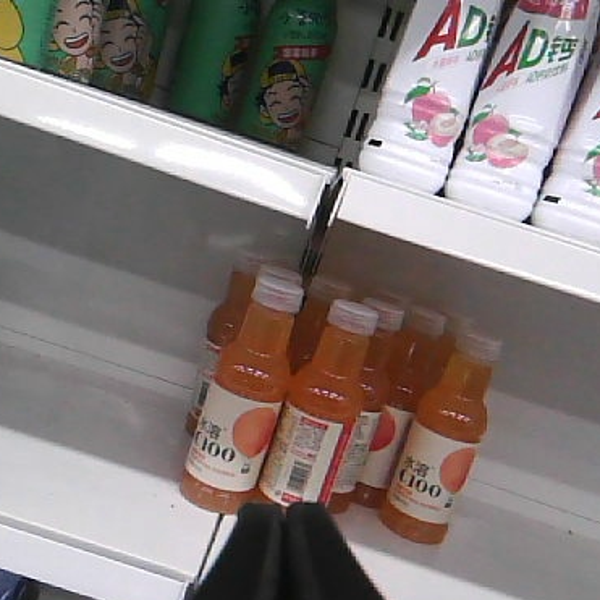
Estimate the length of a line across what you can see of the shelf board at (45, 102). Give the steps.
True span ≈ 3.2 cm
Edges: (37, 128), (55, 76)
Span in pixels = √((55 − 37)² + (128 − 76)²) = 55 px
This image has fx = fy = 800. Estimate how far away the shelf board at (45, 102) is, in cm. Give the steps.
Depth = focal length × true span / span in pixels = 800 × 3.2 / 55 = 46.5 cm
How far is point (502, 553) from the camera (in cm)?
76.2
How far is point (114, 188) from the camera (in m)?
0.836
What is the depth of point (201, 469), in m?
0.655
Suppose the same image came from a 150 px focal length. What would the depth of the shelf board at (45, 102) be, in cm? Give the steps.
Depth = focal length × true span / span in pixels = 150 × 3.2 / 55 = 8.7 cm
